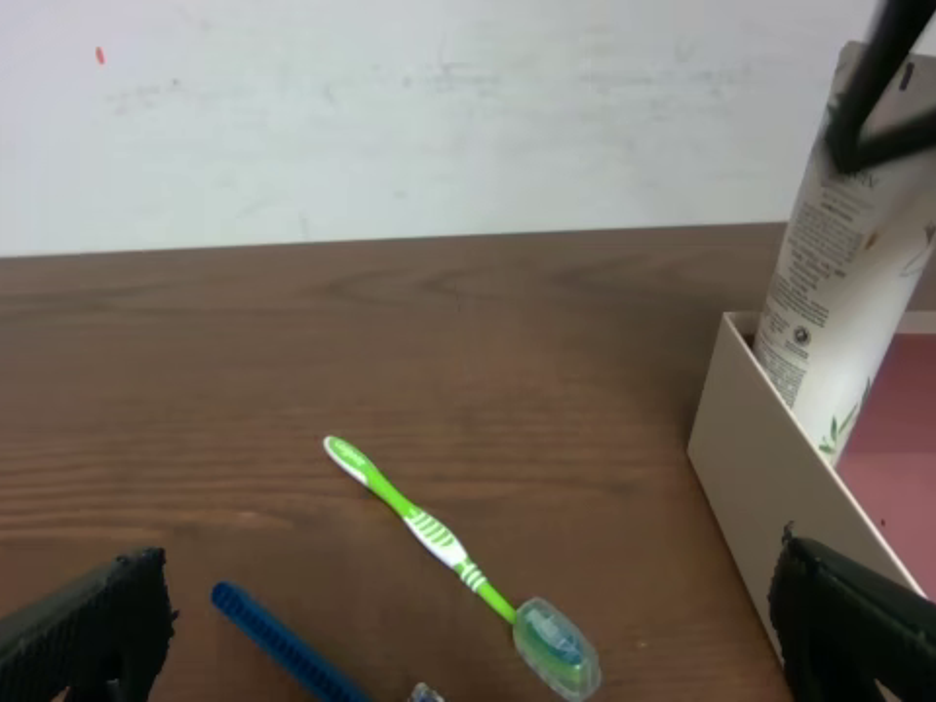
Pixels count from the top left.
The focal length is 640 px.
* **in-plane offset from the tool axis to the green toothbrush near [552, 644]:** 1.4 inches right, 5.1 inches down.
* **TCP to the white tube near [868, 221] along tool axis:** 6.0 inches.
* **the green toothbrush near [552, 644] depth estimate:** 9.3 inches.
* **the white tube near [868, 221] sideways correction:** 5.8 inches right.
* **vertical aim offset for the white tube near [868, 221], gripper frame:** 0.6 inches up.
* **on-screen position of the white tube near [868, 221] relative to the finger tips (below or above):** Above.
